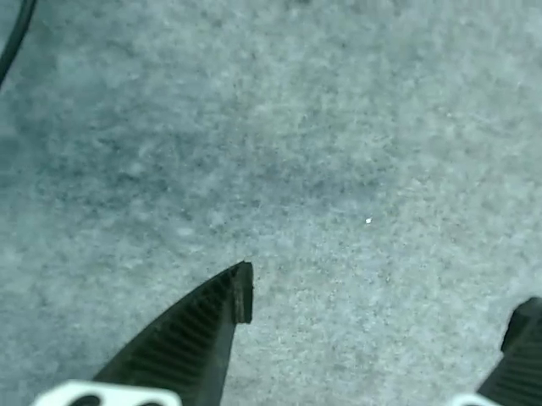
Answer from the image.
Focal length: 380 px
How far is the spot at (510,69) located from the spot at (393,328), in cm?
11.5 cm
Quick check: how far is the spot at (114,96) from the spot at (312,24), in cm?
7.6 cm
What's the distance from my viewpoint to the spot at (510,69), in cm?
15.1 cm
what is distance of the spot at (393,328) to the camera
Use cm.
16.2 cm
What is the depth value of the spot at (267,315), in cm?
15.6 cm
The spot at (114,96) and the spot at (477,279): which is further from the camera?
the spot at (477,279)
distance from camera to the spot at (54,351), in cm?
15.0 cm
